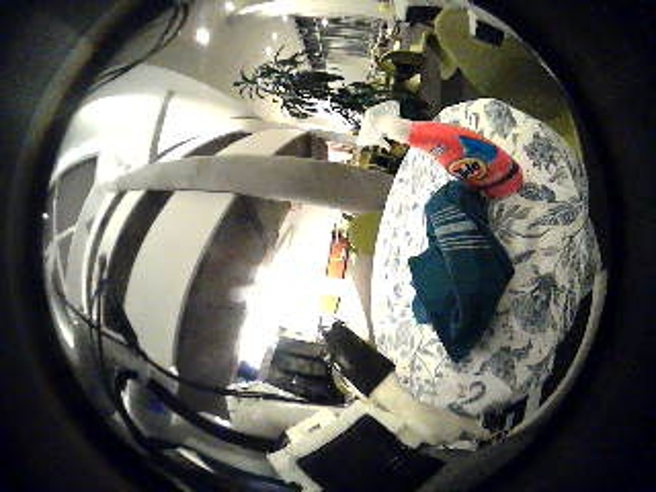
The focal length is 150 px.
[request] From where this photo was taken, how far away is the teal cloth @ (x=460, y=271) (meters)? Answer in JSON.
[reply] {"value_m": 0.180}
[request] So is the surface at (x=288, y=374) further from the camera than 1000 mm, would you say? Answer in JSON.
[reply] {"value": true}
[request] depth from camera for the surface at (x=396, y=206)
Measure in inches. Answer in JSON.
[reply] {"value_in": 27.7}
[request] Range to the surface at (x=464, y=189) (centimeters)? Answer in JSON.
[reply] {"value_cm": 21.0}
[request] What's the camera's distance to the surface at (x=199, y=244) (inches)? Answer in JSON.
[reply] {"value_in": 60.9}
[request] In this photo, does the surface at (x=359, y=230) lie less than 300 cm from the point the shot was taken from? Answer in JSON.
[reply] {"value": true}
